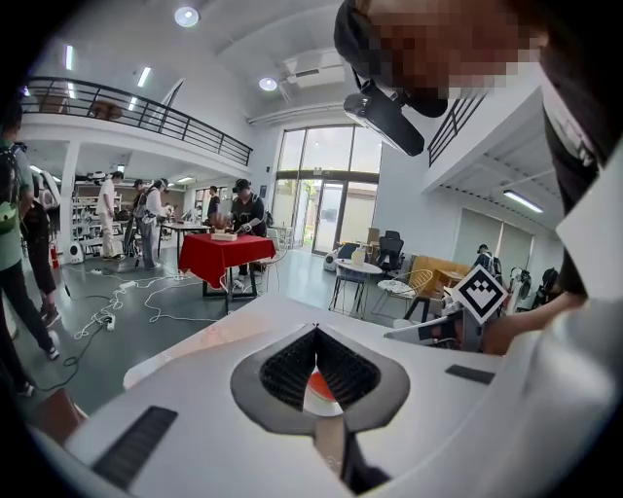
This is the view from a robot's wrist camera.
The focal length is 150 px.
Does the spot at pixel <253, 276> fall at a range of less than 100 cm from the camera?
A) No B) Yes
A)
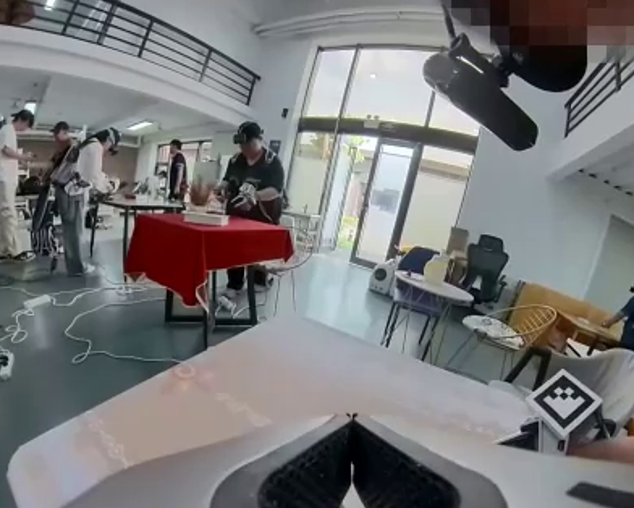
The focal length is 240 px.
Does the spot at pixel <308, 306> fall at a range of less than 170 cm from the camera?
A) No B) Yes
A)
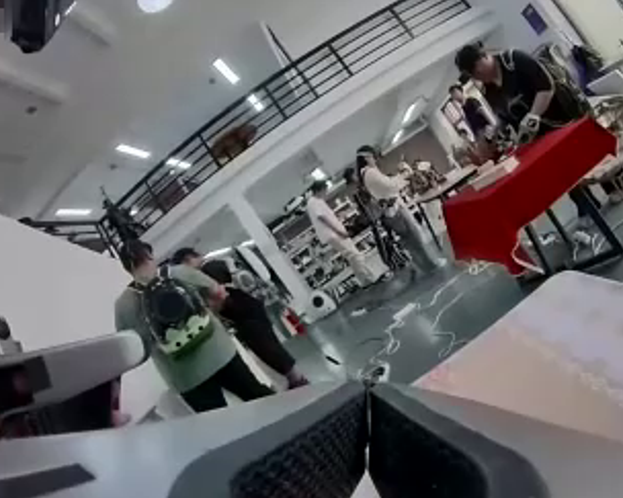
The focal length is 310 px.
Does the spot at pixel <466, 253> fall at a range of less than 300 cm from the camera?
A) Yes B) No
A)
